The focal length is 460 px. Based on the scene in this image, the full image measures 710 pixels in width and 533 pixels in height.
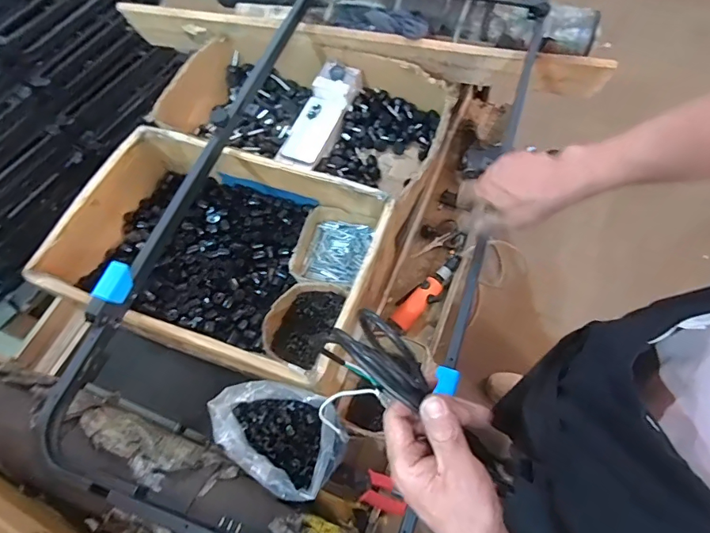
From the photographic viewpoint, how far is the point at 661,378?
353 millimetres

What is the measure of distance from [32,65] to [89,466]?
1.22m

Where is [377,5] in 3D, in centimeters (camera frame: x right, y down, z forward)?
(5.0, -57.8, 100.6)

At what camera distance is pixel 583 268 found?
5.561 feet

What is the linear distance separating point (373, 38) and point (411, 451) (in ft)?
2.83

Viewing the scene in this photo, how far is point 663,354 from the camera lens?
0.36 metres

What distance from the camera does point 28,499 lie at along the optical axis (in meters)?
0.61

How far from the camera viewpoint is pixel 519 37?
0.95 m

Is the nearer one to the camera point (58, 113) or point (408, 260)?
point (408, 260)

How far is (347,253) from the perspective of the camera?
889 millimetres

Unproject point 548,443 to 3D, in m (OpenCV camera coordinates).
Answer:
(0.211, 0.193, 0.493)

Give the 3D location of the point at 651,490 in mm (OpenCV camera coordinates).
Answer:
(201, 152, 305)

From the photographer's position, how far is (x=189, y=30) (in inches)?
41.94

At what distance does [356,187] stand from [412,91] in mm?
389

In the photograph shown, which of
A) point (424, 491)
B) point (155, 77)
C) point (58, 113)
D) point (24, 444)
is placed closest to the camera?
point (424, 491)

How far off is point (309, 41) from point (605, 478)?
0.98 m

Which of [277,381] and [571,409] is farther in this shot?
[277,381]

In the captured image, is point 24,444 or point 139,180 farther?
point 139,180

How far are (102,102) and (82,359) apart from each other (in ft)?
3.79

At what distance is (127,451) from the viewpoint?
1.992ft

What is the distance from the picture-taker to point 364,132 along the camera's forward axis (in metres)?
1.02

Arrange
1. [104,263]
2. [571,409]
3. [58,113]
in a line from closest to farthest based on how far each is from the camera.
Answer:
1. [571,409]
2. [104,263]
3. [58,113]

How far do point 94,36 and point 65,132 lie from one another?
0.31 m
